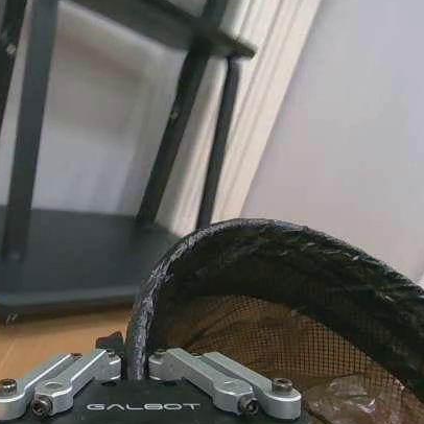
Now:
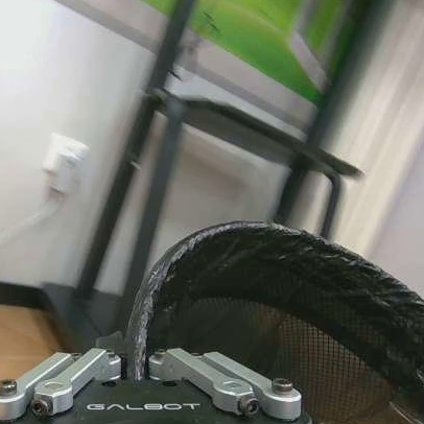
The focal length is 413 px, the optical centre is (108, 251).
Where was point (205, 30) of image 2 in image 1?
out of view
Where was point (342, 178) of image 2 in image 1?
[240, 60]
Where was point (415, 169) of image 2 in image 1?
[307, 54]
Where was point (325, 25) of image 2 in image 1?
out of view
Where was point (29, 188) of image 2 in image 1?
out of view
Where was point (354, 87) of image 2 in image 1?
out of view
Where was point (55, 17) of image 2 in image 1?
out of view
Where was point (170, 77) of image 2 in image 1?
out of view
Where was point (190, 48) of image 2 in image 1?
out of view
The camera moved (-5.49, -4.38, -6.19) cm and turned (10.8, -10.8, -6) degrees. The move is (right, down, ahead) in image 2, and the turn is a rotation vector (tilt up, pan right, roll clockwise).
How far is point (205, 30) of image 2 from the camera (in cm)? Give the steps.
In image 1: out of view, so can't triangulate
Estimated depth ≈ 101.9 cm
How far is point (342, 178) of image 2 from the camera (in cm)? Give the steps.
In image 1: (240, 60)
Lens distortion: small
Corrected for the turn = (240, 60) rotated by (-10.8, 10.8, 6) degrees = (337, 155)
Parallax in y = 155 - 178 = -23 px
Pixels from centre = 155 - 251 = -96 px
Depth = (focal length × move down - pixels from centre × move ahead) / parallax = (413 × (-4.38) - (-96) × (-6.19)) / (-23) = (-1808.94 - 594.24) / (-23) = -2403.18 / (-23) = 104.5 cm
